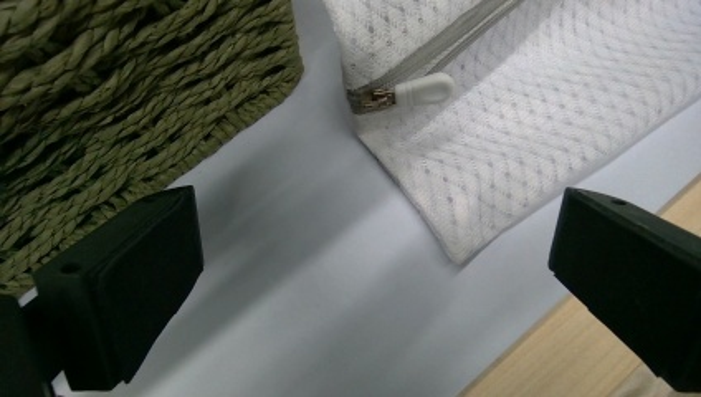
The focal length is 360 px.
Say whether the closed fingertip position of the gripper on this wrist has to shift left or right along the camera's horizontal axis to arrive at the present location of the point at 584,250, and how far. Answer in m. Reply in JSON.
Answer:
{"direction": "right", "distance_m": 0.044}

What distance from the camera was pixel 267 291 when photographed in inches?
5.08

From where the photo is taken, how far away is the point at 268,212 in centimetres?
13.5

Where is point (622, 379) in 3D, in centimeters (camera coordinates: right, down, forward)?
(10.5, 7.0, 13.7)

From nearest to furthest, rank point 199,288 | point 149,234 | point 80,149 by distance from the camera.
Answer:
point 149,234 → point 80,149 → point 199,288

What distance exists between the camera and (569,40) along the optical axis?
0.151 metres

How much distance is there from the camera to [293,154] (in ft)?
0.458

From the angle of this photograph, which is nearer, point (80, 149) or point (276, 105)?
point (80, 149)

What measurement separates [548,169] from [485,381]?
0.274ft

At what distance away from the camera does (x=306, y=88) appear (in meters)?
0.145

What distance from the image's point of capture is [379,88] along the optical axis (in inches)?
4.95

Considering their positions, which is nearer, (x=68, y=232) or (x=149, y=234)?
(x=149, y=234)

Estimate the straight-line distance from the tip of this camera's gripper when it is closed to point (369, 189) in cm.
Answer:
2.6

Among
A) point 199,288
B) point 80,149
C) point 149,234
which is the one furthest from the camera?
point 199,288

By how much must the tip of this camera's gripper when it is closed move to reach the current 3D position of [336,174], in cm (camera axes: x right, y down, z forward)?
(-1.5, -1.1, 2.7)

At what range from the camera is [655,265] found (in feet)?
0.215

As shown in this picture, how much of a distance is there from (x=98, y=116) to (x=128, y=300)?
0.057m

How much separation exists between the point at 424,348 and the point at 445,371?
0.011 metres

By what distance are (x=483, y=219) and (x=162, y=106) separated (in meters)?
0.116

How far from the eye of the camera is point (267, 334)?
0.126m

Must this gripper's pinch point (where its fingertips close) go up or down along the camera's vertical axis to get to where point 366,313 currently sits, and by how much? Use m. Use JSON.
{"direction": "down", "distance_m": 0.039}

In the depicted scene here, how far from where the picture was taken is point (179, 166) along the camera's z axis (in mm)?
131

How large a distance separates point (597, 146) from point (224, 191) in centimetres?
14.7

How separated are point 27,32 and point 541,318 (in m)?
0.160

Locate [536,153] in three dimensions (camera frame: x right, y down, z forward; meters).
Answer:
(0.072, -0.018, 0.139)

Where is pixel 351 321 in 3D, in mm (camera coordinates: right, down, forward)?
(0, 44, 127)
